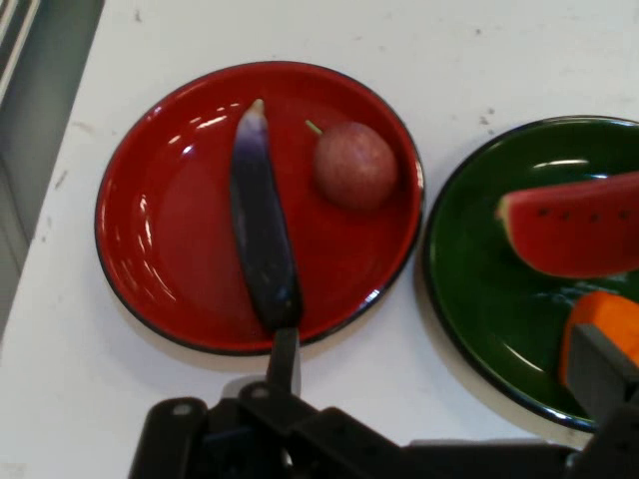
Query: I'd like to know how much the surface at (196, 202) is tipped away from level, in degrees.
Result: 2
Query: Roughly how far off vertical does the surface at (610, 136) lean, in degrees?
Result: 35
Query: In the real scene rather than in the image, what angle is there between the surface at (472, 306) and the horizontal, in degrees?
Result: 37
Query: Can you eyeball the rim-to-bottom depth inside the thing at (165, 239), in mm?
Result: 35
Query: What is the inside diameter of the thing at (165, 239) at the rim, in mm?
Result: 231
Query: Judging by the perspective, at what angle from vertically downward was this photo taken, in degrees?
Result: 28
